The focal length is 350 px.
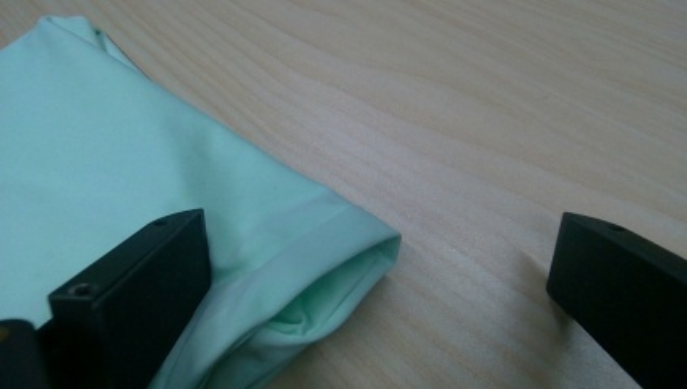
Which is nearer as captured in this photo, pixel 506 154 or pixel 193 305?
pixel 193 305

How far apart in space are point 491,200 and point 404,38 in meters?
0.079

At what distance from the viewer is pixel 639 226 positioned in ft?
0.333

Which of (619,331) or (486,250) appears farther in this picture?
(486,250)

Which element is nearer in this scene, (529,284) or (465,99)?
(529,284)

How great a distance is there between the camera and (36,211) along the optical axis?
0.313 ft

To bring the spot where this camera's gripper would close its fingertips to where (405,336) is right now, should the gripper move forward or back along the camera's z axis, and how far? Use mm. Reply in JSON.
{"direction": "back", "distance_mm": 23}

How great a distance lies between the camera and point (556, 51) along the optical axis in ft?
0.454

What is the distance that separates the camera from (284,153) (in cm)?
11.9

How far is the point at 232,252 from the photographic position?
0.088 meters

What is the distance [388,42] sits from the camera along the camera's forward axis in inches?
5.68

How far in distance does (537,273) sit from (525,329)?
0.016 metres

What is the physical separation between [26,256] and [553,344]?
135 mm

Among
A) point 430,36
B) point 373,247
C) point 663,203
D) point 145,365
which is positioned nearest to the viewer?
point 145,365

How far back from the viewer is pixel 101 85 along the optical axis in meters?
0.112

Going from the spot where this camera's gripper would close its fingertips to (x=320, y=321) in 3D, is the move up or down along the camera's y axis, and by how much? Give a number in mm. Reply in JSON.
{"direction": "down", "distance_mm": 22}

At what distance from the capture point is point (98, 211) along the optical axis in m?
0.094

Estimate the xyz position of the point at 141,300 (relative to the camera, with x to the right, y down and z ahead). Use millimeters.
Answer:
(-35, 19, 61)

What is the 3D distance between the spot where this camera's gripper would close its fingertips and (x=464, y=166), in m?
0.034

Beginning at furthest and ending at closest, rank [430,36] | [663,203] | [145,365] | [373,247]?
[430,36] > [663,203] > [373,247] > [145,365]

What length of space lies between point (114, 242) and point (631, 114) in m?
0.167

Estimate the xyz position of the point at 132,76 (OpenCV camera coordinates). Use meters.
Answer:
(-0.068, -0.038, 0.113)

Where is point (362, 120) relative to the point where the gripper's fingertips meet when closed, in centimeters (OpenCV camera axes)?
(-0.2, -3.3, 1.2)

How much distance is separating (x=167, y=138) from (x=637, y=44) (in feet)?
0.577

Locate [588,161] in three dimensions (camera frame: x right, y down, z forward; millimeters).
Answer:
(79, -11, 113)

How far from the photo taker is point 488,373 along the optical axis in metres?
0.085

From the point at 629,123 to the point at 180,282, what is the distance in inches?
5.74
